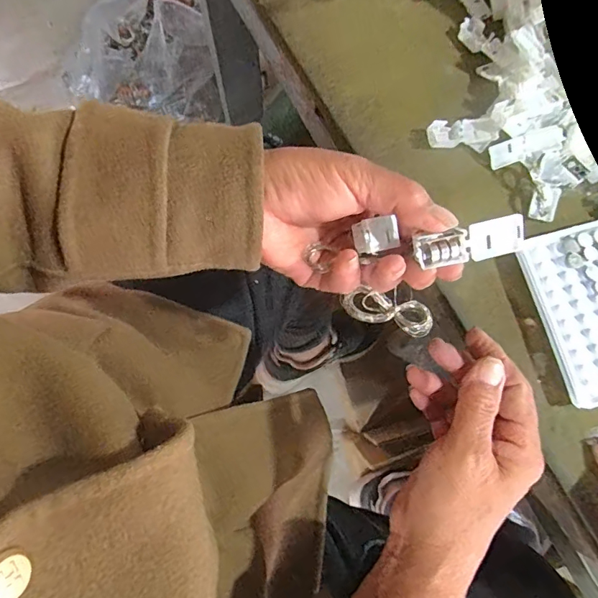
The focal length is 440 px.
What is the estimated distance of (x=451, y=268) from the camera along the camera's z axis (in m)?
0.230

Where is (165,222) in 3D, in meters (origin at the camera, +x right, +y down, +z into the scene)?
(-0.070, -0.040, 0.229)

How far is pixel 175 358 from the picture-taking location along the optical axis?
38.0cm

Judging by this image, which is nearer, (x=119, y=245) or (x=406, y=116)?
(x=119, y=245)

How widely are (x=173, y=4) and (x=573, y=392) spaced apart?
3.712ft

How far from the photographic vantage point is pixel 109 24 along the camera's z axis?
3.217 feet

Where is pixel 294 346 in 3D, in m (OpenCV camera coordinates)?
(-0.007, 0.074, 0.684)

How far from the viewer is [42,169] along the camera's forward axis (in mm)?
220

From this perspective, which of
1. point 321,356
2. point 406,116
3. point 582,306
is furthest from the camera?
point 321,356

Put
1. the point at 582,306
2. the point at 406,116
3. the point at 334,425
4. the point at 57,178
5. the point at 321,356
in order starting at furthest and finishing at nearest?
the point at 334,425
the point at 321,356
the point at 406,116
the point at 582,306
the point at 57,178

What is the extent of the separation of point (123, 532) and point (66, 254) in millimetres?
142

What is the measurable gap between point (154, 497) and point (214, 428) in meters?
0.153

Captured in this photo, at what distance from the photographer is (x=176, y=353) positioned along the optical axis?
385 millimetres

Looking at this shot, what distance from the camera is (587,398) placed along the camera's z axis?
317mm

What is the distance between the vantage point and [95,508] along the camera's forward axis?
0.517 ft

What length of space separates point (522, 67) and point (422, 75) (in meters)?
0.078

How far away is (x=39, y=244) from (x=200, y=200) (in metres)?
0.087

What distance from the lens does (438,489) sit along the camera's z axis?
23.6 cm

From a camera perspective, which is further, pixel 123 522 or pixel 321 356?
pixel 321 356

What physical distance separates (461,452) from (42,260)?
0.249m

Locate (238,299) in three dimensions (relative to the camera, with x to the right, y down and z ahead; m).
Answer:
(-0.057, 0.000, 0.414)

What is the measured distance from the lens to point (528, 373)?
1.099ft

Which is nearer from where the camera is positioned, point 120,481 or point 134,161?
point 120,481
